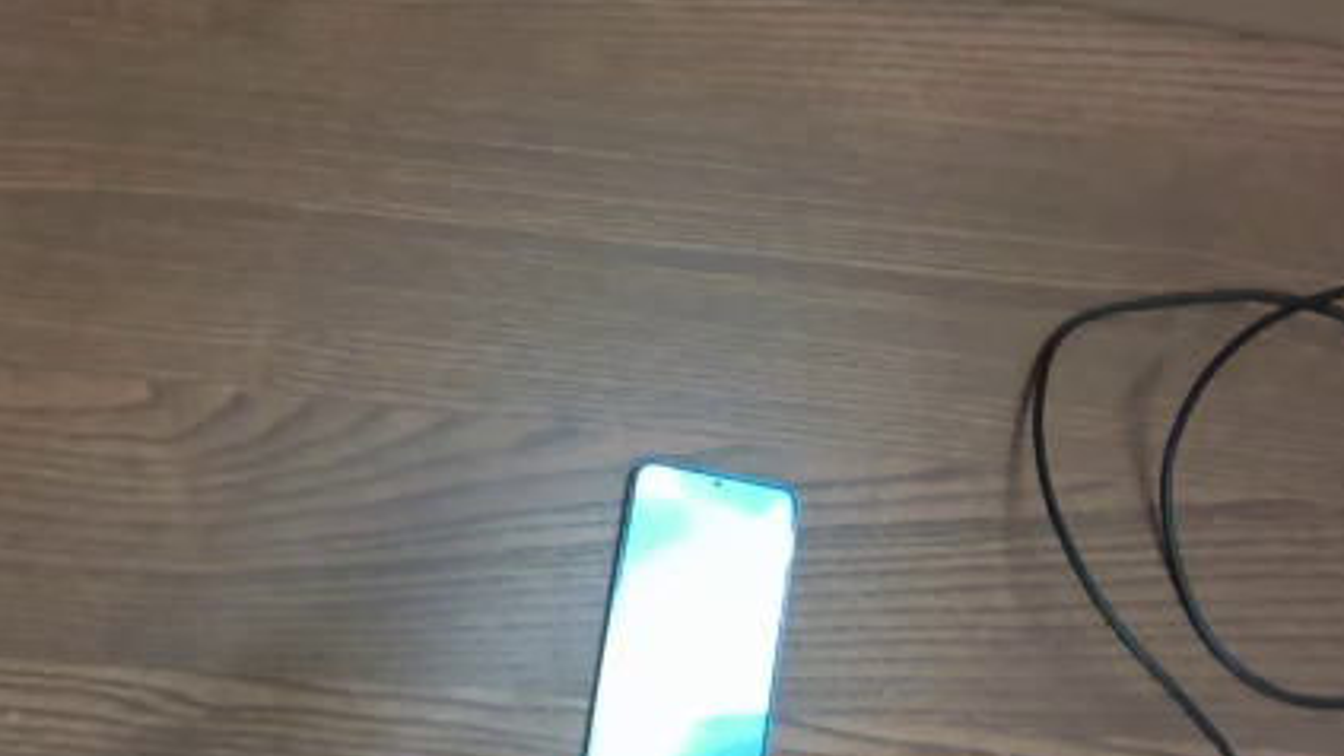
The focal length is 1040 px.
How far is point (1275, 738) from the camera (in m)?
0.472
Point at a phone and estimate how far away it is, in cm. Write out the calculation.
Location: (713, 525)
Endpoints: (604, 642), (777, 667)
Apparent size = sqrt((777 - 604)^2 + (667 - 642)^2) = 175 px
Physical size ≈ 7.6 cm
Depth = focal length * physical size / apparent size = 1040 * 7.6 / 175 = 45.2 cm
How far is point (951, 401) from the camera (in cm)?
48.6
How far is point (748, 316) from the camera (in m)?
0.483
